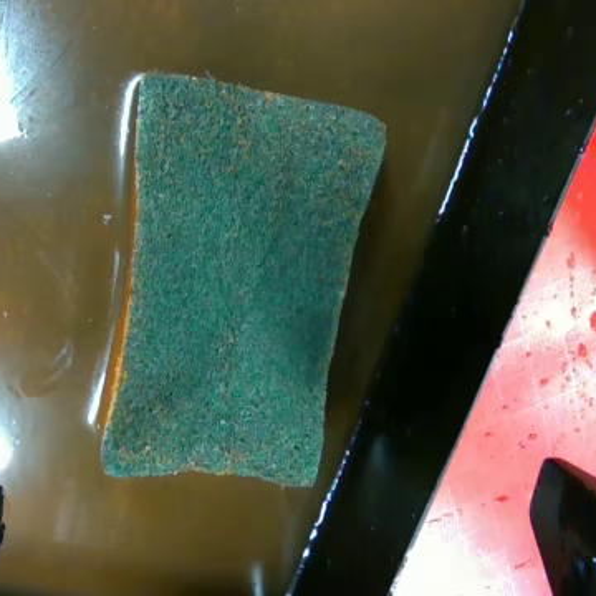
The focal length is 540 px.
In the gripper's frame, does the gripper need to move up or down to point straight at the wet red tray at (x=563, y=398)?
down
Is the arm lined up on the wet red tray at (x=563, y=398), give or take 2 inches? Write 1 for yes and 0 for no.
0
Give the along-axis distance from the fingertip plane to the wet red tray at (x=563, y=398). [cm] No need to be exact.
7 centimetres
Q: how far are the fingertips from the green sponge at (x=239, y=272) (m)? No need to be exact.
0.06 metres
